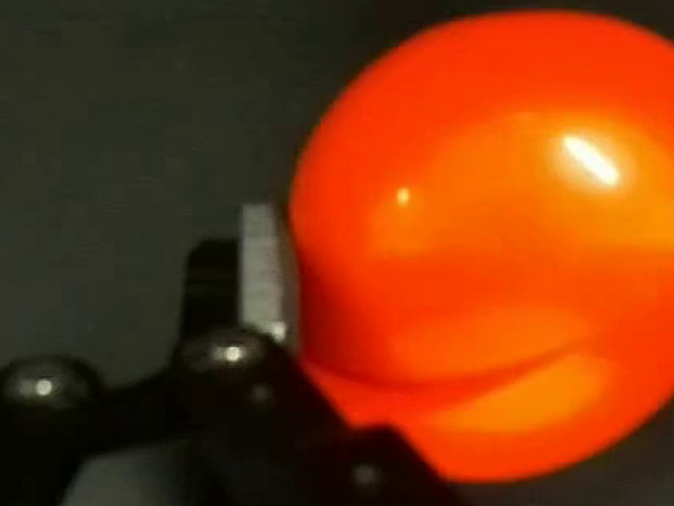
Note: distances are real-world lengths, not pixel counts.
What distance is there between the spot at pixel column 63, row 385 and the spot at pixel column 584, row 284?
Roughly 6.9 cm.

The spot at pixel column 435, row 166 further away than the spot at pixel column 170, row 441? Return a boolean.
True

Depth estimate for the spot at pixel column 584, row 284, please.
Roughly 15.3 cm.

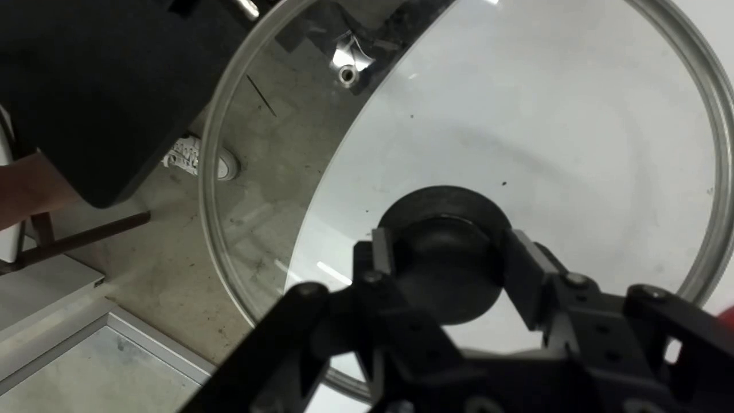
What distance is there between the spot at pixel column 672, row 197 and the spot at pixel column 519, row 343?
Roughly 15.2 cm.

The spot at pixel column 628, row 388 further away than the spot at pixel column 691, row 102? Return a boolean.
False

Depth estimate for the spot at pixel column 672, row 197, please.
Roughly 27.1 cm.

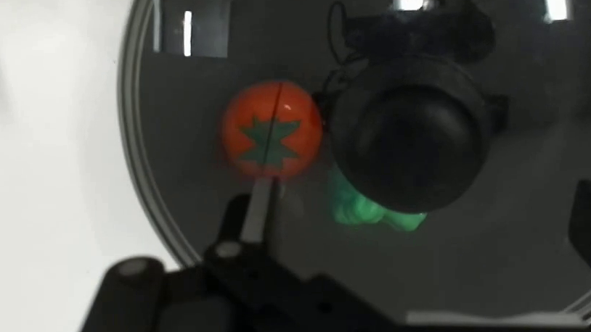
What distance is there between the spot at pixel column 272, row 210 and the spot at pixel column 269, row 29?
Roughly 19.1 cm.

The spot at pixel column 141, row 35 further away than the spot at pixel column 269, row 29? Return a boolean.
False

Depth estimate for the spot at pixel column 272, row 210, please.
Roughly 13.7 cm.

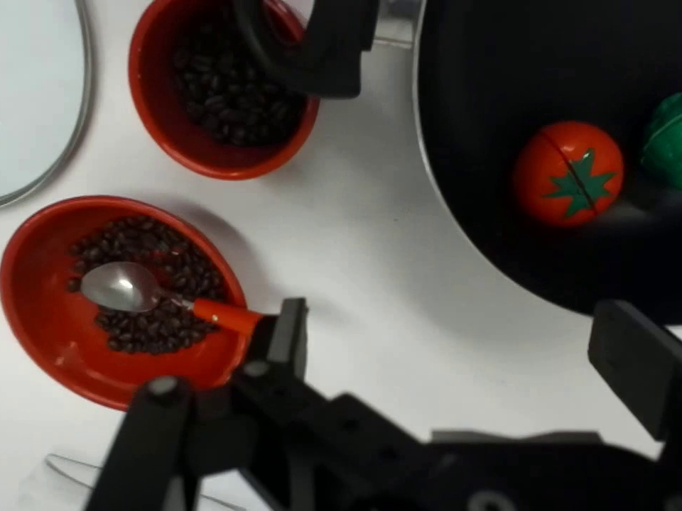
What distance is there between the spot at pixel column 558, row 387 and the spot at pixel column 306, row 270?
Roughly 21.6 cm.

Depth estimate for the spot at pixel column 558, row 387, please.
Roughly 40.2 cm.

